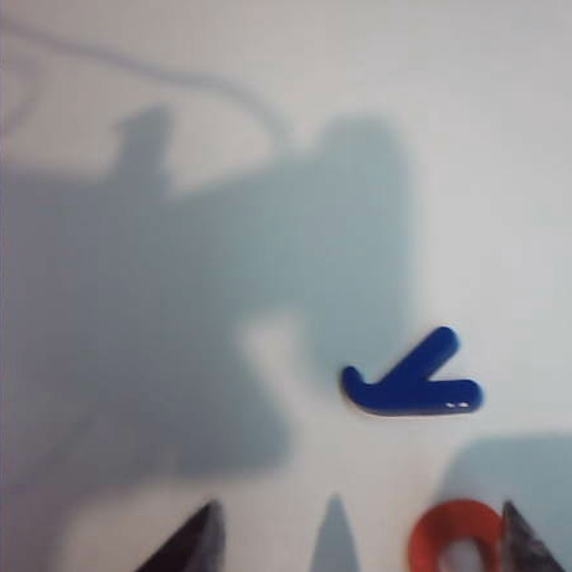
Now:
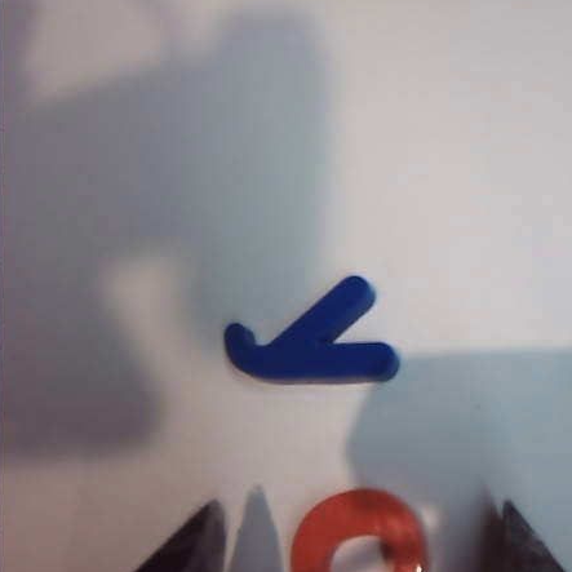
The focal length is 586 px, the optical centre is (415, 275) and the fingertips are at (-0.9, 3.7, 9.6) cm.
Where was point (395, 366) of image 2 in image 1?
[481, 399]
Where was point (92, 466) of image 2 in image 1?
[233, 486]
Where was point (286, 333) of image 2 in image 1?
[390, 374]
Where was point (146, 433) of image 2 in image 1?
[277, 458]
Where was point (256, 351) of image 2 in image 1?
[367, 389]
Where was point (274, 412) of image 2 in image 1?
[383, 438]
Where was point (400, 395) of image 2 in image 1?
[486, 424]
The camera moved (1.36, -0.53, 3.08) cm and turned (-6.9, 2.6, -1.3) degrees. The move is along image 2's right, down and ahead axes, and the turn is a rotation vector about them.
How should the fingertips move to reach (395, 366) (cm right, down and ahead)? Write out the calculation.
Match in image 1: (481, 399)
Lens distortion: small
Without the rotation = (481, 399) rotated by (6.9, -2.6, 1.3) degrees = (451, 328)
Shift in x = 451 - 395 = 56 px
Pixels from centre = 451 - 415 = 36 px
Depth = (focal length * move right - pixels from centre * move ahead) / shift = (586 * 1.36 - 36 * 3.08) / 56 = (796.96 - 110.88) / 56 = 686.08 / 56 = 12.3 cm
Right of the camera = (x - centre x) * depth / focal length = (395 - 415) * 12.3 / 586 = -0.4 cm
Down from the camera = (y - centre y) * depth / focal length = (366 - 275) * 12.3 / 586 = 1.9 cm
From the fingertips = (right, down, depth) - fingertips = (-0.4, 1.9, 12.3) - (-0.9, 3.7, 9.6) = (0.5, -1.8, 2.7) cm
Between the fingers? no
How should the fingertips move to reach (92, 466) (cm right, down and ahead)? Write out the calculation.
Match in image 1: (233, 486)
Lens distortion: small
Without the rotation = (233, 486) rotated by (6.9, -2.6, 1.3) degrees = (206, 407)
Shift in x = 206 - 92 = 114 px
Pixels from centre = 206 - 415 = -209 px
Depth = (focal length * move right - pixels from centre * move ahead) / shift = (586 * 1.36 - (-209) * 3.08) / 114 = (796.96 - (-643.72)) / 114 = 1440.68 / 114 = 12.6 cm
Right of the camera = (x - centre x) * depth / focal length = (92 - 415) * 12.6 / 586 = -6.9 cm
Down from the camera = (y - centre y) * depth / focal length = (466 - 275) * 12.6 / 586 = 4.1 cm
From the fingertips = (right, down, depth) - fingertips = (-6.9, 4.1, 12.6) - (-0.9, 3.7, 9.6) = (-6.0, 0.4, 3.0) cm
Between the fingers? no
